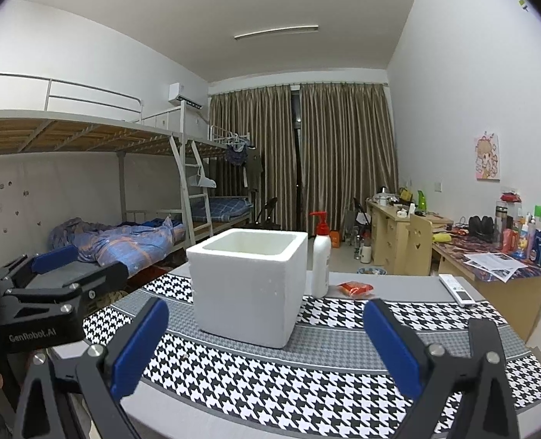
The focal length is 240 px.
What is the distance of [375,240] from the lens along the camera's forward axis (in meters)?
2.69

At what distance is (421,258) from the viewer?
1.09 m

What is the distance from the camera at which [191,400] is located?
0.753 ft

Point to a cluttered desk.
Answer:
(497,261)

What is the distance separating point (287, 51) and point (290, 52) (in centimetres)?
5.9

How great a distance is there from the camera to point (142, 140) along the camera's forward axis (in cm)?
203.9

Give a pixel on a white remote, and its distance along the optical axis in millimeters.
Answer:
(456, 289), 456 millimeters

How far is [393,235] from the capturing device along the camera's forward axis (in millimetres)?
1855

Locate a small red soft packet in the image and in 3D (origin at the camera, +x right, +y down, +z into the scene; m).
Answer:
(355, 288), at (0.203, 0.161, 0.520)

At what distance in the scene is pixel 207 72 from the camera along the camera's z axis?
3705 mm

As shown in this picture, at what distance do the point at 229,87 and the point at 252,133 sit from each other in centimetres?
112.8

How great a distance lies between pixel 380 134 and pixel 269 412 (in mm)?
4129

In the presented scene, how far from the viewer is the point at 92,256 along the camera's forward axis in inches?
53.98

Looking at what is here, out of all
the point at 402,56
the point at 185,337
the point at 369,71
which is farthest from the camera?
the point at 369,71

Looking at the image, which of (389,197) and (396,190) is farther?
(396,190)

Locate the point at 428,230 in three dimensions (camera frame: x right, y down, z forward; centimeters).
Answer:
(79.9, 4.6, 100.4)

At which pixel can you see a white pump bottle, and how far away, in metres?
(321, 256), 0.511 metres

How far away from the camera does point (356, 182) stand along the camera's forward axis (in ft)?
12.29

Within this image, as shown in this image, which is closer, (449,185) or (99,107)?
(449,185)

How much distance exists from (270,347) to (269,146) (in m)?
3.97

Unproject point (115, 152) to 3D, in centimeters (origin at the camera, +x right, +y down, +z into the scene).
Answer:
(-182.4, -82.4, 229.4)
